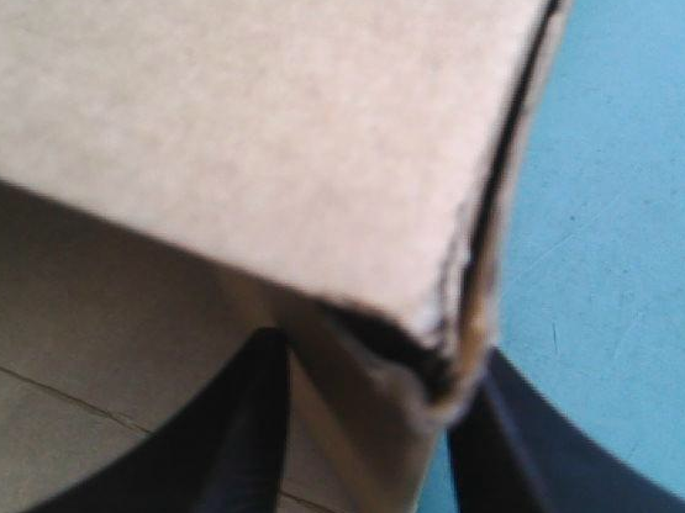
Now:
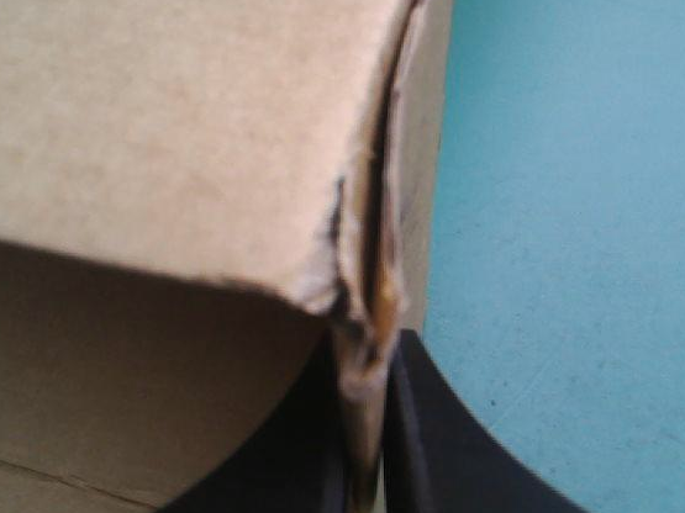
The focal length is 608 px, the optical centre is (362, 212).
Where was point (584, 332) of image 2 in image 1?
[661, 165]
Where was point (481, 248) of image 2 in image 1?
[568, 92]
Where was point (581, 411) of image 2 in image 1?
[655, 227]
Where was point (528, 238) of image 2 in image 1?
[613, 86]
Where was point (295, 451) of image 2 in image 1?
on the gripper
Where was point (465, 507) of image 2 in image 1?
on the gripper
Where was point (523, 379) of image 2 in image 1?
[602, 200]
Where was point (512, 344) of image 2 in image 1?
[593, 172]
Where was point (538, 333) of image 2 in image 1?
[618, 164]
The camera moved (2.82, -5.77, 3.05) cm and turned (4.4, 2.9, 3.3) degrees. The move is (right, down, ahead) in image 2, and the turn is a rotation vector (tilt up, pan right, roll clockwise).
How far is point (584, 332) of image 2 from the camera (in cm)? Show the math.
In image 1: (661, 165)
Lens distortion: small
Corrected for the turn = (661, 165) rotated by (-4.4, -2.9, -3.3) degrees = (621, 197)
Shift in y = 197 - 332 = -135 px
Pixels from centre = 197 - 212 = -15 px
Depth = (focal length · move down - pixels from centre · move ahead) / shift = (608 · (-5.77) - (-15) · 3.05) / (-135) = (-3508.16 - (-45.75)) / (-135) = -3462.41 / (-135) = 25.6 cm
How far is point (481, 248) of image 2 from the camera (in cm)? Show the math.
In image 1: (568, 92)
Lens distortion: small
Corrected for the turn = (568, 92) rotated by (-4.4, -2.9, -3.3) degrees = (526, 131)
Shift in y = 131 - 248 = -117 px
Pixels from centre = 131 - 212 = -81 px
Depth = (focal length · move down - pixels from centre · move ahead) / shift = (608 · (-5.77) - (-81) · 3.05) / (-117) = (-3508.16 - (-247.05)) / (-117) = -3261.11 / (-117) = 27.9 cm
